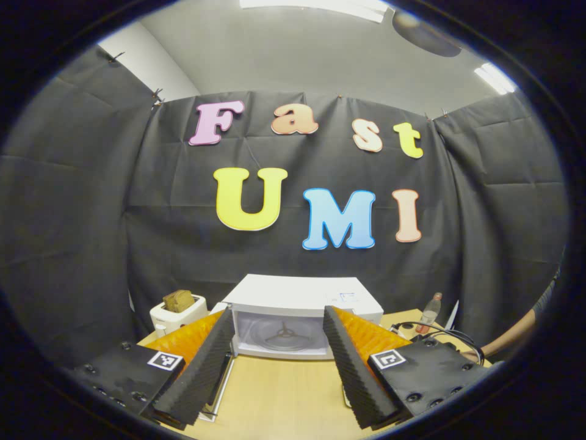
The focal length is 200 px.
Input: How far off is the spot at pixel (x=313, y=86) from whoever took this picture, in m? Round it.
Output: It's about 1.99 meters away.
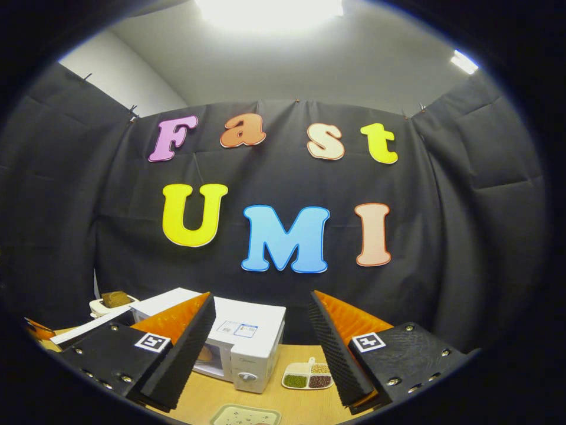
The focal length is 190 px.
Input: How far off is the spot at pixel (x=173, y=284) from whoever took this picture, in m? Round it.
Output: It's about 0.69 meters away.
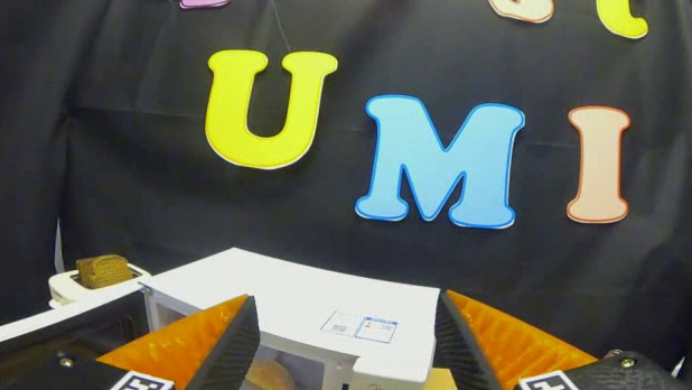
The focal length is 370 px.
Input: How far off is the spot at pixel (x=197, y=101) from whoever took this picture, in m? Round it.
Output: It's about 0.81 meters away.
